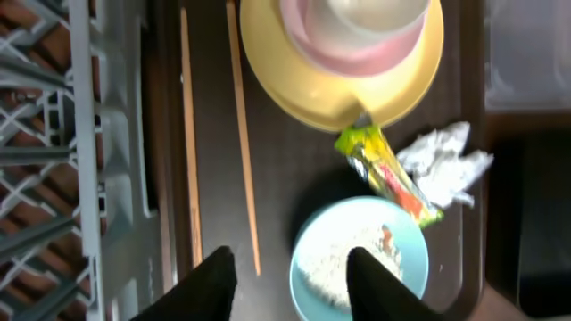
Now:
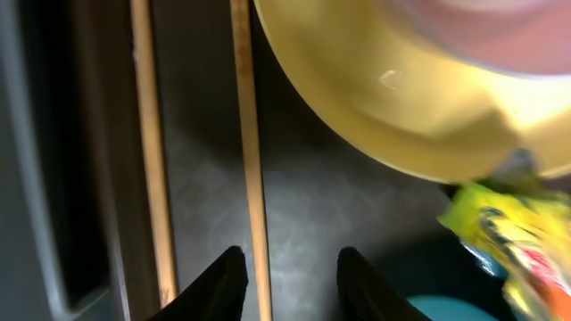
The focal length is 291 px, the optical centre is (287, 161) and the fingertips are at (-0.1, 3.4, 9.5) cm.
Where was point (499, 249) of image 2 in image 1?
[366, 164]
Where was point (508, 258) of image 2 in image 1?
[371, 169]
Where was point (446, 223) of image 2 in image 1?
[339, 149]
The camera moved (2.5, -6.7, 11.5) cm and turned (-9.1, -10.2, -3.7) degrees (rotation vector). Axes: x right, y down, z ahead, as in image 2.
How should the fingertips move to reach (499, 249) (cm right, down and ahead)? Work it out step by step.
Match in image 1: (366, 164)
Lens distortion: small
Without the rotation = (366, 164) rotated by (9.1, 10.2, 3.7) degrees = (427, 123)
Parallax in y = 123 - 249 = -126 px
Pixels from centre = 123 - 161 = -38 px
Depth = (focal length * move down - pixels from centre * move ahead) / parallax = (291 * (-6.7) - (-38) * 11.5) / (-126) = (-1949.7 - (-437)) / (-126) = -1512.7 / (-126) = 12.0 cm
Right of the camera = (x - centre x) * depth / focal length = (499 - 287) * 12.0 / 291 = 8.7 cm
Down from the camera = (y - centre y) * depth / focal length = (249 - 161) * 12.0 / 291 = 3.6 cm
From the fingertips = (right, down, depth) - fingertips = (8.7, 3.6, 12.0) - (-0.1, 3.4, 9.5) = (8.8, 0.2, 2.5) cm
Between the fingers? no
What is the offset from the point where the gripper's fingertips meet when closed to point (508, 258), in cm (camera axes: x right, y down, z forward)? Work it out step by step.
Match in image 1: (371, 169)
Lens distortion: small
Without the rotation = (371, 169) rotated by (9.1, 10.2, 3.7) degrees = (433, 129)
Parallax in y = 129 - 258 = -129 px
Pixels from centre = 129 - 161 = -32 px
Depth = (focal length * move down - pixels from centre * move ahead) / parallax = (291 * (-6.7) - (-32) * 11.5) / (-129) = (-1949.7 - (-368)) / (-129) = -1581.7 / (-129) = 12.3 cm
Right of the camera = (x - centre x) * depth / focal length = (508 - 287) * 12.3 / 291 = 9.3 cm
Down from the camera = (y - centre y) * depth / focal length = (258 - 161) * 12.3 / 291 = 4.1 cm
From the fingertips = (right, down, depth) - fingertips = (9.3, 4.1, 12.3) - (-0.1, 3.4, 9.5) = (9.4, 0.7, 2.8) cm
Between the fingers? no
